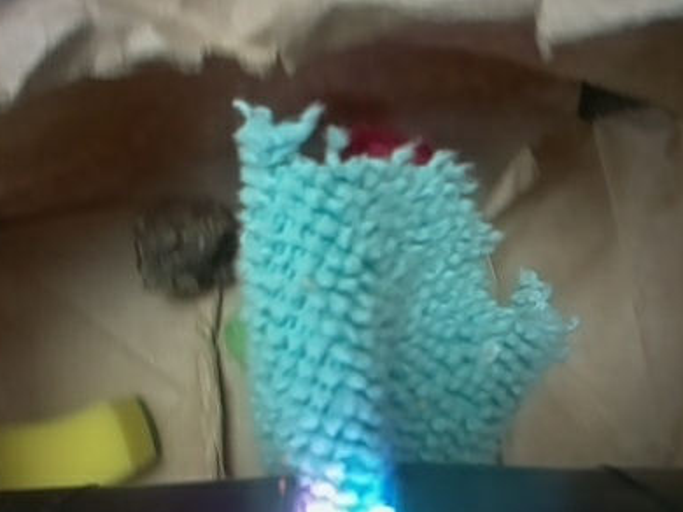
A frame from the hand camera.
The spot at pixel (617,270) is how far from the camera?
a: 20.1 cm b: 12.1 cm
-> a
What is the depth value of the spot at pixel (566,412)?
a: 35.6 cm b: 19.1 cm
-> b
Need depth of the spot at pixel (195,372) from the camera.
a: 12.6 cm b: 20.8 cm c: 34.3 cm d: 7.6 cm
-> b
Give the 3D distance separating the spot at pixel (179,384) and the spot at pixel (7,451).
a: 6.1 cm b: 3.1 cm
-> a
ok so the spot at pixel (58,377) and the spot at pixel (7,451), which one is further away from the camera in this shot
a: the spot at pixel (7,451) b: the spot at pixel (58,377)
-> b
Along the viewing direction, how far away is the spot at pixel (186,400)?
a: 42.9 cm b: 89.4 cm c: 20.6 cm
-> c
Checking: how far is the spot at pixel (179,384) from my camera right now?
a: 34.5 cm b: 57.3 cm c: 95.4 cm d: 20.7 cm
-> d
